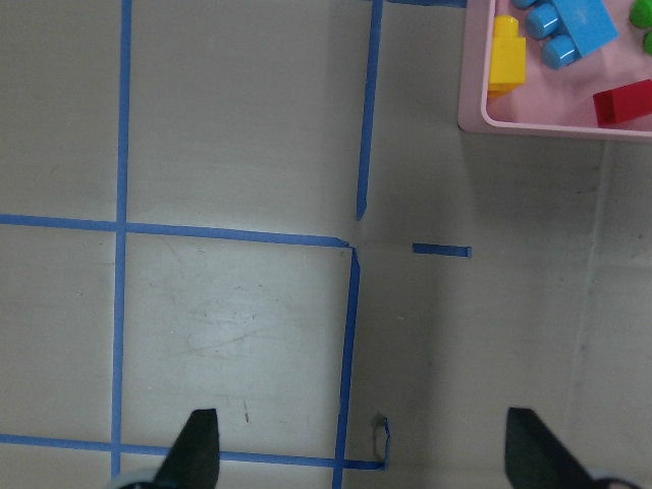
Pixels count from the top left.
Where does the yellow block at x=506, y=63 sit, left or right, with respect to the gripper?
right
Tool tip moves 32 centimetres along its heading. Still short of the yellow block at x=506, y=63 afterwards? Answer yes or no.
No
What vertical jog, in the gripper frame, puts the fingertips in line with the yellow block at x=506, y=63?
Up 18.3 centimetres
